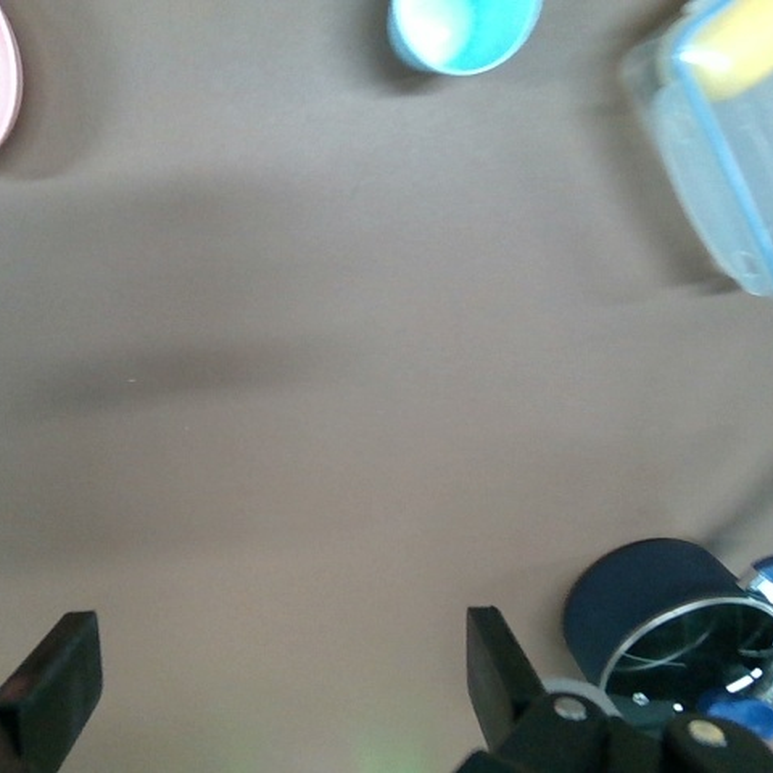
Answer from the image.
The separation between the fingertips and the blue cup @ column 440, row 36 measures 37.5 cm.
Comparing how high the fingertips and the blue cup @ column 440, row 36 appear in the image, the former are lower.
